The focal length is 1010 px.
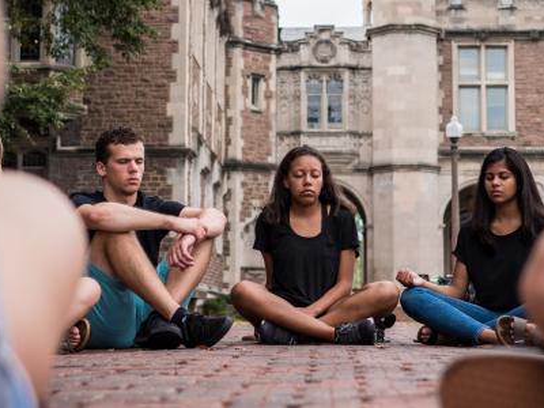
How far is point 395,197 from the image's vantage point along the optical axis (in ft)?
87.8

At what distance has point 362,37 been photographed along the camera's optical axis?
45.2m

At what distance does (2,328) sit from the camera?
115 cm

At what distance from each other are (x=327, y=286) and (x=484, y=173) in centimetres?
140

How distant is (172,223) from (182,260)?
229mm

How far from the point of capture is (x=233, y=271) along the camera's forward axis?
89.7 feet

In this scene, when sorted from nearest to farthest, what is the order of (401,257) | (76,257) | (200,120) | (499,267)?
(76,257), (499,267), (200,120), (401,257)

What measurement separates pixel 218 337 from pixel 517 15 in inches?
930

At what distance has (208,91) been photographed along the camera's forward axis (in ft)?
79.2

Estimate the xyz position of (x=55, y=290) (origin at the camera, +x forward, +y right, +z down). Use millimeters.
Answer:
(1334, -284, 113)

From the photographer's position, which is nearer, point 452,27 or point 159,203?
point 159,203

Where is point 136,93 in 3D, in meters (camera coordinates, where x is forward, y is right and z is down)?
(18.33, -2.44, -2.00)

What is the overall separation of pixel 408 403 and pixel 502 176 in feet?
13.5

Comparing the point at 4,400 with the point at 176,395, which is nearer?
the point at 4,400

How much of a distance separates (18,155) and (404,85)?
12189 mm

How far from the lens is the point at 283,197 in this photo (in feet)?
24.3

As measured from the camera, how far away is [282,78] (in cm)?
3279

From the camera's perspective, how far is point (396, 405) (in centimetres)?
289

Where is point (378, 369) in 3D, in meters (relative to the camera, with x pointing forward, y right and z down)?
(4.56, 0.48, 0.75)

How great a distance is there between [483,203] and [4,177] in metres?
5.87

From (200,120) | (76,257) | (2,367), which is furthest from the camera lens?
(200,120)

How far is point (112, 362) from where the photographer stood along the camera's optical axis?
4944 mm

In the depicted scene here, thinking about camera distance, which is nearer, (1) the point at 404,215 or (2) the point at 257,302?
(2) the point at 257,302
